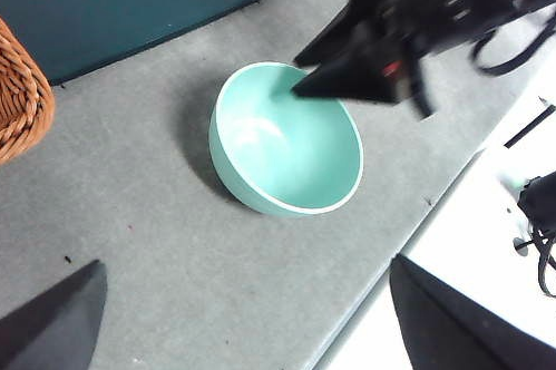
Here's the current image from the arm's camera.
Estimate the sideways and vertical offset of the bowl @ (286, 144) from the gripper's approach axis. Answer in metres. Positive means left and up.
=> -0.030, -0.072
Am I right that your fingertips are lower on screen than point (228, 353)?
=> no
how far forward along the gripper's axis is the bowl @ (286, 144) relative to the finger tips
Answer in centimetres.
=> 29.0
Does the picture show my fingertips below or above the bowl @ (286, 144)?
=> below
